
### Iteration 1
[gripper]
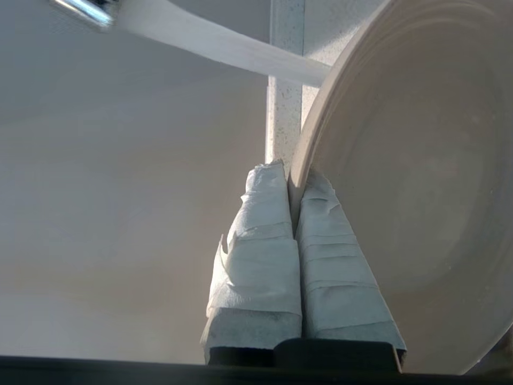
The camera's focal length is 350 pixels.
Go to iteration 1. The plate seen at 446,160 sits 17.2 cm from the camera.

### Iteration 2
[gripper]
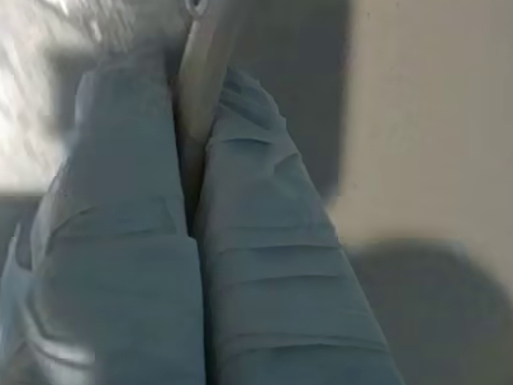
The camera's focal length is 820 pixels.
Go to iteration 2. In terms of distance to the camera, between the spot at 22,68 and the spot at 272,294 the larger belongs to the spot at 22,68.
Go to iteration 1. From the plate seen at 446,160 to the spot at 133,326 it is 41.6 cm.
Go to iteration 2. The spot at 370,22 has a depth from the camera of 14.5 cm.
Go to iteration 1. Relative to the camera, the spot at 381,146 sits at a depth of 15.5 cm.
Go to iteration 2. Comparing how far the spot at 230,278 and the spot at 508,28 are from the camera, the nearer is the spot at 230,278.
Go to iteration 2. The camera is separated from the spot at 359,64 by 14.7 cm.
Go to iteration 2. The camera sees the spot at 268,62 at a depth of 13.4 cm.
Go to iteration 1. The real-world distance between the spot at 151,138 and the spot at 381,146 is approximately 32.7 cm.
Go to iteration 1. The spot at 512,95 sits 16.8 cm from the camera.
